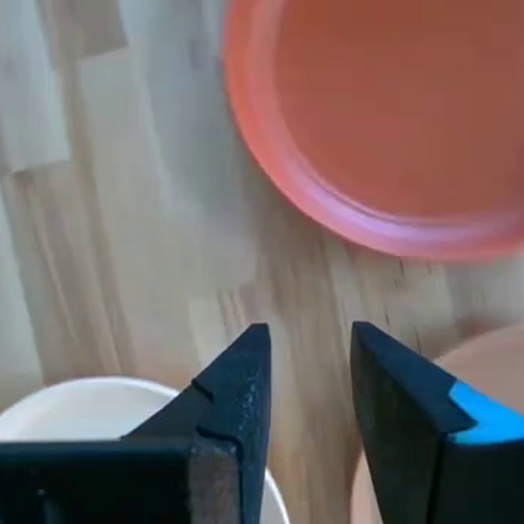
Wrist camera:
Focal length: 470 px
**To center the gripper's aim on the terracotta red plate @ [449, 117], which vertical direction in the camera picture?**
Up

**Estimate how far the terracotta red plate @ [449, 117] sits to the left or right of the gripper tips.**
Right 0.080 metres

**Determine the axial distance between the fingertips and the terracotta red plate @ [449, 117].**
Approximately 0.152 metres

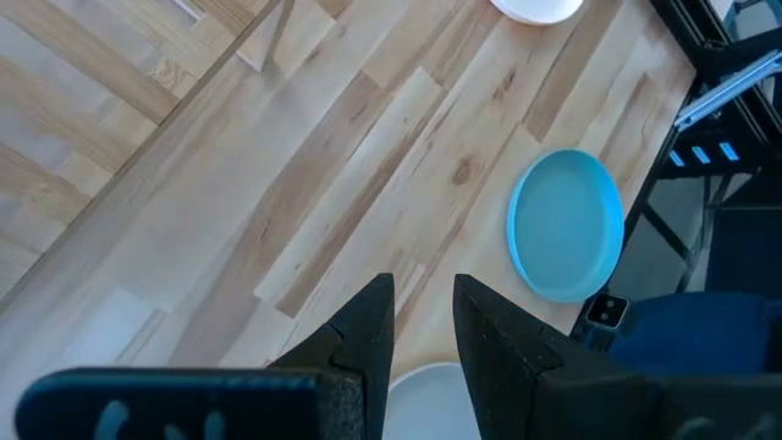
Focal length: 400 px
**Estimate how far the teal plate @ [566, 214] sits to the left or right of the gripper tips.**
Right 0.209 metres

**Determine the axial distance between the fingertips and the teal plate.**
Approximately 0.381 metres

